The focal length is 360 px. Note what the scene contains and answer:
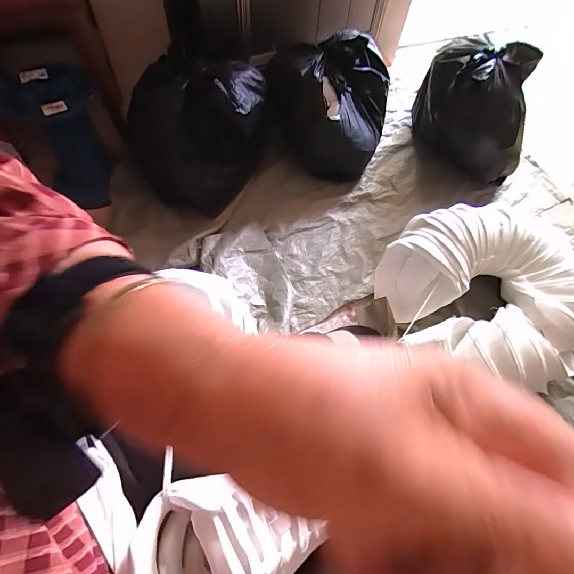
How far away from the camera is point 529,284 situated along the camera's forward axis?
33.08 inches

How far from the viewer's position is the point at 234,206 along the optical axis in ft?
3.680

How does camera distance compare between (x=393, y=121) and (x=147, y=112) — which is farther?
(x=393, y=121)

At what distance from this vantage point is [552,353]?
0.763 meters

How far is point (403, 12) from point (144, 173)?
3.608 ft

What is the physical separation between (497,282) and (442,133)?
49.6 cm

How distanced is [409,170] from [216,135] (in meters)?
0.647

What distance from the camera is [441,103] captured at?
1.044 meters

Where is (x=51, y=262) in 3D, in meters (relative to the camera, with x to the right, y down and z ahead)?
(-0.098, -0.010, 0.151)

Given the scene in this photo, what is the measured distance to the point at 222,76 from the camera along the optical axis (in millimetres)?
851

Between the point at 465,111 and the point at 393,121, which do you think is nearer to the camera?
the point at 465,111

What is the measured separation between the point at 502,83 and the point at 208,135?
79.2 centimetres

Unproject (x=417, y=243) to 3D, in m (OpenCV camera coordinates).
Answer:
(0.320, -0.107, 0.887)

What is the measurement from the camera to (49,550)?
0.214 metres

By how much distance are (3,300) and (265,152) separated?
3.229 feet

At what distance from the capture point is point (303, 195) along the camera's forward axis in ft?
3.788

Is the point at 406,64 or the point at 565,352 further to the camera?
the point at 406,64

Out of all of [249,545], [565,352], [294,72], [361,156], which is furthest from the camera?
[361,156]

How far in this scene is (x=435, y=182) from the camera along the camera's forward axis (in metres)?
1.242

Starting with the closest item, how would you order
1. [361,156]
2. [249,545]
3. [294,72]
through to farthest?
[249,545], [294,72], [361,156]

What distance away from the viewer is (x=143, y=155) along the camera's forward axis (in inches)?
39.03

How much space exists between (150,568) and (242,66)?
40.24 inches

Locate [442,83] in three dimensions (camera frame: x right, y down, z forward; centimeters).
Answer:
(44.6, -58.3, 104.2)
